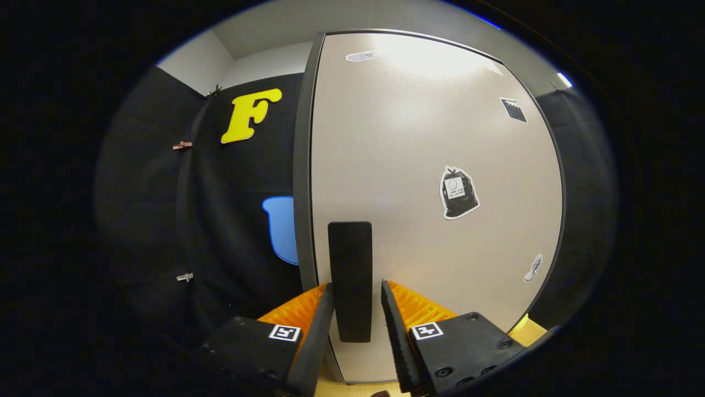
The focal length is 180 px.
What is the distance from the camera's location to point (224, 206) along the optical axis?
20.60 inches

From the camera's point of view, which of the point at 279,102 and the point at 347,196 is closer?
the point at 347,196

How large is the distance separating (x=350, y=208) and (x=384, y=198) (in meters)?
0.035

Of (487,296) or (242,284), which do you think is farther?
(242,284)

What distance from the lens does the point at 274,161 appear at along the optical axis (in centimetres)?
52.9

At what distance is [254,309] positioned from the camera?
0.521 m

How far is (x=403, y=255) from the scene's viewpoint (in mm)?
166

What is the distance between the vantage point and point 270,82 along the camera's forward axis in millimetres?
545

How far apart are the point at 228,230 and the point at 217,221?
7.1cm

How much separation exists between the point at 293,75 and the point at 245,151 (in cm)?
44.7

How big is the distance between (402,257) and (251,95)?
85.9 centimetres

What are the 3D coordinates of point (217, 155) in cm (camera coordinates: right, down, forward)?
(-54.7, -21.7, 52.5)

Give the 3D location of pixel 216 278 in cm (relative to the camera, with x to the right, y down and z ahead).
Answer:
(-60.3, 37.5, 52.2)

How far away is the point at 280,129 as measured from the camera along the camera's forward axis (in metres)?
0.534

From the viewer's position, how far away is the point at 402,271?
0.165 m

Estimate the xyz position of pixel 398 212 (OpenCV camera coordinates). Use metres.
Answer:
(0.044, 0.011, 0.169)

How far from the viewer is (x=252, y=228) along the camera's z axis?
0.526 meters

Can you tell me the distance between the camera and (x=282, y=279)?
1.729 ft

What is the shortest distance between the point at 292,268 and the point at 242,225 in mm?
245

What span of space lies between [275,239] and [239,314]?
545mm

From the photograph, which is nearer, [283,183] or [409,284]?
[409,284]
